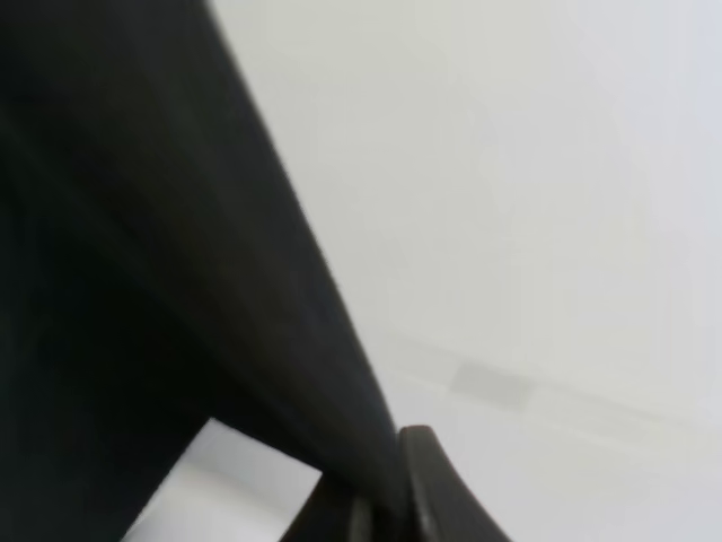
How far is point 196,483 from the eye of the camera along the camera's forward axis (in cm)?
63.8

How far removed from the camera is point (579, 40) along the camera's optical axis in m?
0.367

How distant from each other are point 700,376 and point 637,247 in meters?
0.097

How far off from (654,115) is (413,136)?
138mm

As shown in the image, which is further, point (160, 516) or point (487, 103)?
point (160, 516)

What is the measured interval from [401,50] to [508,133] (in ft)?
0.265

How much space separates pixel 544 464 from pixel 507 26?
1.025 feet

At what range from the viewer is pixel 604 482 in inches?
19.57

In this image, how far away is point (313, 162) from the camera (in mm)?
469

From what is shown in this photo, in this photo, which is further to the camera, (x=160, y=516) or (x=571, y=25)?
(x=160, y=516)

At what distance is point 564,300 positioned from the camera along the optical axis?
44.2 cm

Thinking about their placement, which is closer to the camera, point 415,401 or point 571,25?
point 571,25

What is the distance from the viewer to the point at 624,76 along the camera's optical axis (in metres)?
0.367

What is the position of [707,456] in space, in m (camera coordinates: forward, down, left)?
(0.458, 0.121, -0.233)

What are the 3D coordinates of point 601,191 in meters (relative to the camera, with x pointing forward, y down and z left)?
(0.401, -0.049, -0.143)

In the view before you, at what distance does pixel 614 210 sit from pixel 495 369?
145 millimetres

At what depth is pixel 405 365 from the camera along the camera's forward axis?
0.515m

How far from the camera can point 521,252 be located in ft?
1.433

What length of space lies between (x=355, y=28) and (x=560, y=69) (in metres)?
0.123

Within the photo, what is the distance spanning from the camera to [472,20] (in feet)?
1.255

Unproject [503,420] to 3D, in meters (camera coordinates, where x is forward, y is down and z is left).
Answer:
(0.505, 0.107, -0.108)
